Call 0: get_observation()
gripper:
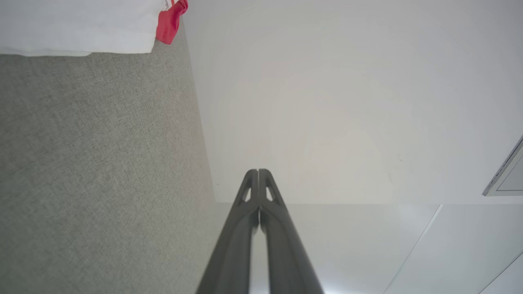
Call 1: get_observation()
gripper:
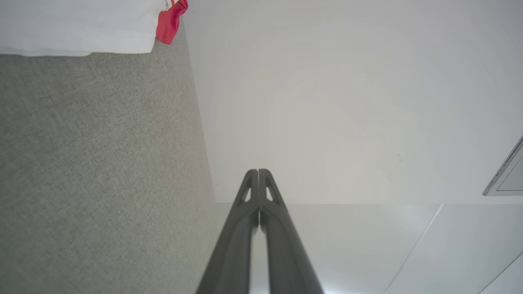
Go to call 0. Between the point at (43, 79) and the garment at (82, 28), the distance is 4 centimeters.
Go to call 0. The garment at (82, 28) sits 13 centimeters from the camera.
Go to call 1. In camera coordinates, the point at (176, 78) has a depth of 29 centimeters.
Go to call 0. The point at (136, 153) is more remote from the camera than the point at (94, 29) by 7 centimeters.
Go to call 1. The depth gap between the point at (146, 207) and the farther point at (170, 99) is 5 centimeters.
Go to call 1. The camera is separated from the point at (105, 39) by 14 centimeters.
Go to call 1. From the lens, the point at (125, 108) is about 18 centimeters away.
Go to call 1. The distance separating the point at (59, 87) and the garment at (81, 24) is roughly 4 centimeters.
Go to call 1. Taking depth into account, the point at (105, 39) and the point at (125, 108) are 6 centimeters apart.
